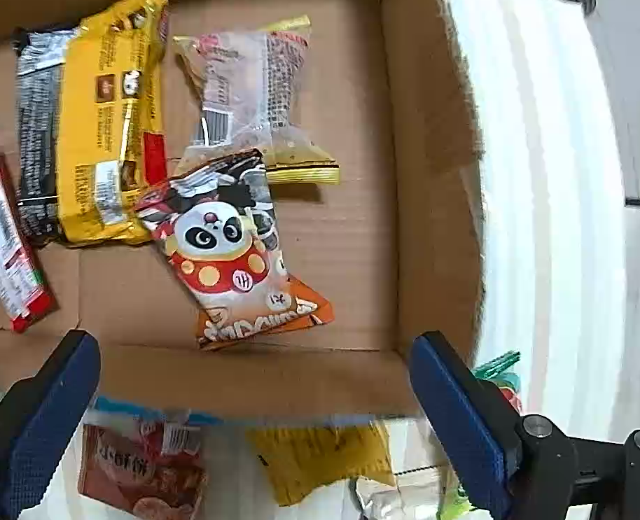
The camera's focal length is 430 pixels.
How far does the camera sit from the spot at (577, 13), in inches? 10.6
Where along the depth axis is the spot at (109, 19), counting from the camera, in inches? 9.0
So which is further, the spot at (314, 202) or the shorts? Not in frame.
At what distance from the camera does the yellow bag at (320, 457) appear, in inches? 9.0
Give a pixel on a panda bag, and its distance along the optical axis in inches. (236, 254), 8.5in
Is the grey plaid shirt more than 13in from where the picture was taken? No grey plaid shirt in view.
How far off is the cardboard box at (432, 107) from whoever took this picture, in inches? 7.2
